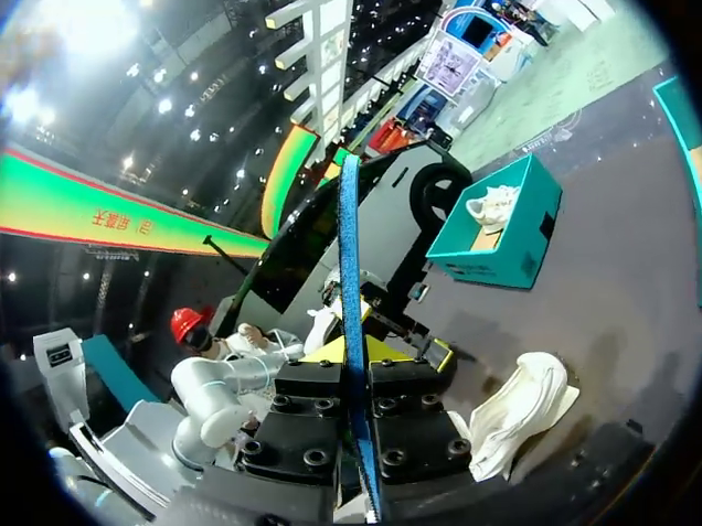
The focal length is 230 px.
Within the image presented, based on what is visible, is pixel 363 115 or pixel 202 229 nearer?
pixel 202 229

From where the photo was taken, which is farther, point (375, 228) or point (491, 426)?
point (375, 228)

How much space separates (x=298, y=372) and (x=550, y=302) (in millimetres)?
463

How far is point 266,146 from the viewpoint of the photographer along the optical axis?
6021 millimetres

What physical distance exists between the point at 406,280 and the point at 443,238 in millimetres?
2103

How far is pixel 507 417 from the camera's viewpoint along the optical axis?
0.736 ft

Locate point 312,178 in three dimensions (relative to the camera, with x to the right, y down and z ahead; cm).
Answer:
(-110.7, -243.9, 636.9)

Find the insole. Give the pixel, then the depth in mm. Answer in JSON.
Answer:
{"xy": [351, 275], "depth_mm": 95}

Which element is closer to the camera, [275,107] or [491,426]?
[491,426]

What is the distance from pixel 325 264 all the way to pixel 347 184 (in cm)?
260.4

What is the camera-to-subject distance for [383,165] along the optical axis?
276.1 centimetres

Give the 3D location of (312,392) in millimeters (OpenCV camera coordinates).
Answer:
(-15, 50, 80)

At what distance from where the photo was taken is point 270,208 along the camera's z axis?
20.446 feet

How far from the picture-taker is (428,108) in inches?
232.25

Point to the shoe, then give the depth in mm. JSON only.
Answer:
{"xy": [517, 412], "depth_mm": 203}

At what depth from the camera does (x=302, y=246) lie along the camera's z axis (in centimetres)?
281.4

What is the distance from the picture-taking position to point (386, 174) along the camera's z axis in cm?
272.3

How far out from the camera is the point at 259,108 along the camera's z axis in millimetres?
4924

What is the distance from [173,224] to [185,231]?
1.546 ft
